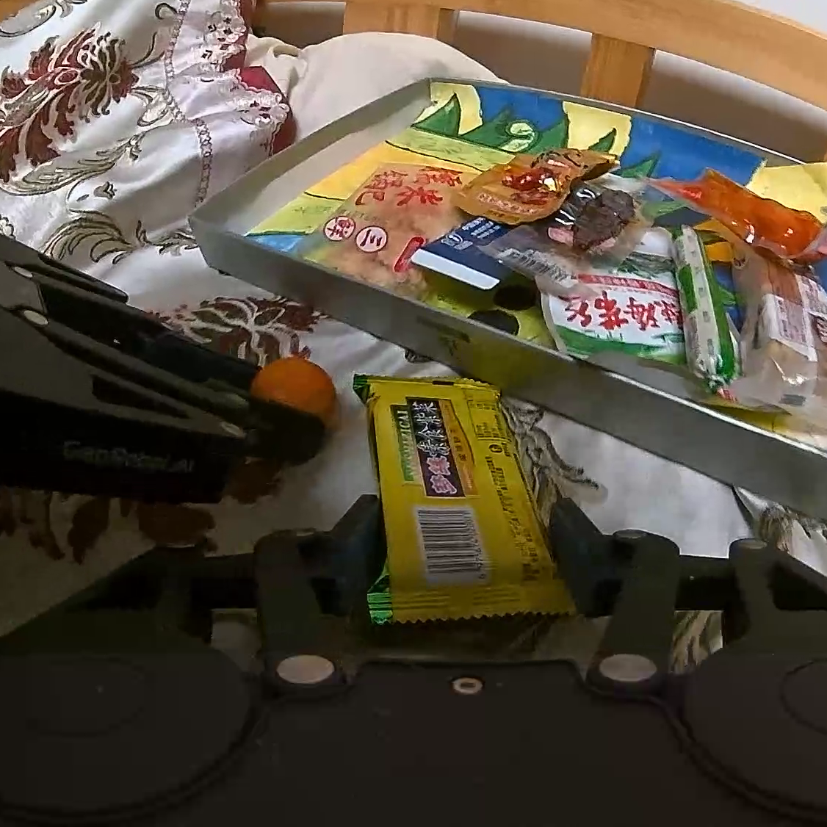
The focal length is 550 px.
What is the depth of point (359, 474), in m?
0.189
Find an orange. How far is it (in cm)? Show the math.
Pixel: (291, 380)
Opposite edges: (259, 369), (337, 402)
Size in pixels = √((337 - 259)² + (402 - 369)²) = 85 px
Actual size ≈ 3.2 cm
Distance from the camera = focal length · actual size / size in pixels = 550 · 3.2 / 85 = 20.7 cm
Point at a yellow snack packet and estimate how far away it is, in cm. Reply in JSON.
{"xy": [467, 550], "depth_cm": 13.5}
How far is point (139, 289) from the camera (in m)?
0.262
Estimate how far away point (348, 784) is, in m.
0.039
